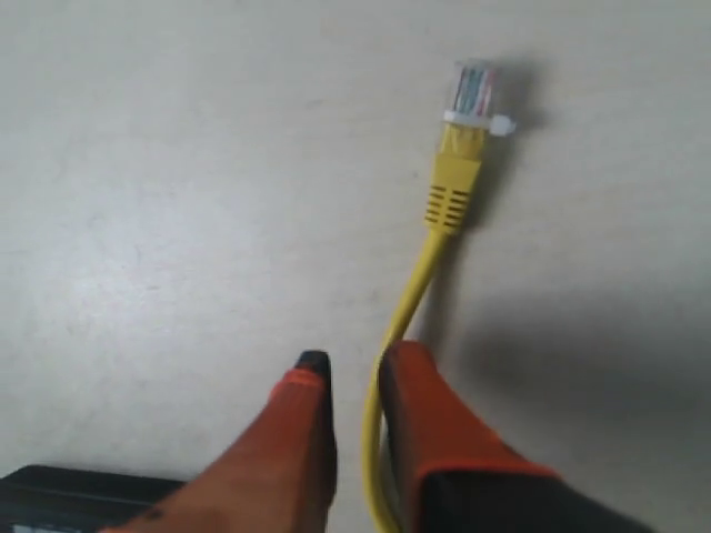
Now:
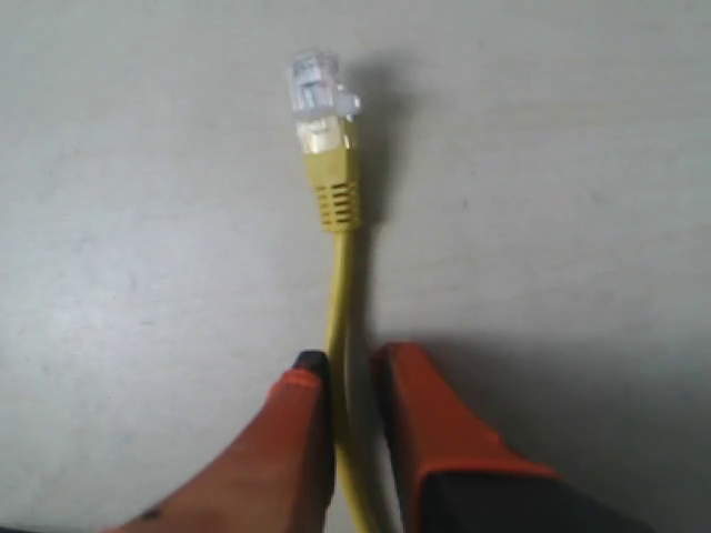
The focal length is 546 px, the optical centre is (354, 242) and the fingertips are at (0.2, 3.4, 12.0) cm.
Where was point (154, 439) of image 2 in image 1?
[165, 385]
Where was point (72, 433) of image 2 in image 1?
[97, 382]
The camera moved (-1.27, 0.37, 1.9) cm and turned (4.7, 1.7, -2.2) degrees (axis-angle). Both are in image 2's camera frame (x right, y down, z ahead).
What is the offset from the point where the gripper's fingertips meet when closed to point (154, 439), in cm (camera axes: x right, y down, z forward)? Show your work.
In image 1: (165, 385)
Lens distortion: small
With the camera's turn undone = (165, 385) rotated by (-4.7, -1.7, 2.2) degrees = (135, 428)
Disparity in x = 135 - 154 = -19 px
Pixels from centre = 135 - 354 = -219 px
Depth = (focal length * move right - pixels from centre * move ahead) / disparity = (546 * (-1.27) - (-219) * 1.9) / (-19) = (-693.42 - (-416.1)) / (-19) = -277.32 / (-19) = 14.6 cm
Right of the camera = (x - centre x) * depth / focal length = (154 - 354) * 14.6 / 546 = -5.3 cm
Down from the camera = (y - centre y) * depth / focal length = (439 - 242) * 14.6 / 546 = 5.3 cm
From the fingertips = (right, down, depth) - fingertips = (-5.3, 5.3, 14.6) - (0.2, 3.4, 12.0) = (-5.5, 1.9, 2.6) cm
Between the fingers? no
